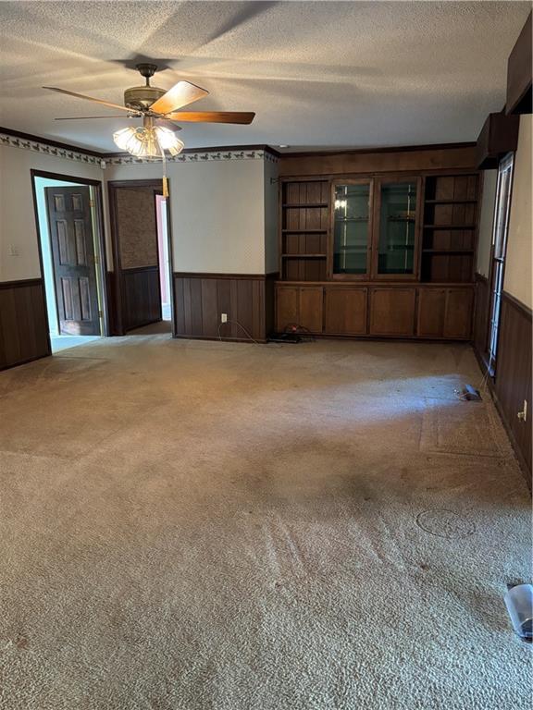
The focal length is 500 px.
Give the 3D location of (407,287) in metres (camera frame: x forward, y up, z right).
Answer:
(6.16, 0.82, 1.73)

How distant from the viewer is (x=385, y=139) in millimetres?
5434

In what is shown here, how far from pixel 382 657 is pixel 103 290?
6.10m

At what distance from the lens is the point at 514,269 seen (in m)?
3.48

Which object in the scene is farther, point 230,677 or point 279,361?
point 279,361

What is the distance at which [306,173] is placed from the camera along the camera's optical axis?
6.33 meters

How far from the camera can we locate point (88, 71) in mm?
3213

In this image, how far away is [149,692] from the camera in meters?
1.49

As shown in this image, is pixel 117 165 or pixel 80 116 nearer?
pixel 80 116

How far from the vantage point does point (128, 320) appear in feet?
23.8

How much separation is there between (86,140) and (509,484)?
210 inches

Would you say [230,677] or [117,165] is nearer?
[230,677]

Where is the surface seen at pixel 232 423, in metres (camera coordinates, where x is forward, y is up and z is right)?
(3.59, -0.49, -0.24)

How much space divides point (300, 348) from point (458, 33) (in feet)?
12.4

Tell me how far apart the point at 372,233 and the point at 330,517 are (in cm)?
454

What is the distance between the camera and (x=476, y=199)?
5.93 meters

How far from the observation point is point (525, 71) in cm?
232

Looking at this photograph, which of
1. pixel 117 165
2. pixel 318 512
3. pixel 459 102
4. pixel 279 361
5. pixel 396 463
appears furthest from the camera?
pixel 117 165

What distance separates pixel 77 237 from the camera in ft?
21.9

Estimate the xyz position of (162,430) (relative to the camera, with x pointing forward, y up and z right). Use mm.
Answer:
(3477, -523, -721)

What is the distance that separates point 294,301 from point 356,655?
17.3 feet

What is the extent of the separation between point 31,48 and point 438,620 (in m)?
3.43

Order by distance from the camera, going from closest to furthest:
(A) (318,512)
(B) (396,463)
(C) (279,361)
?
(A) (318,512) → (B) (396,463) → (C) (279,361)
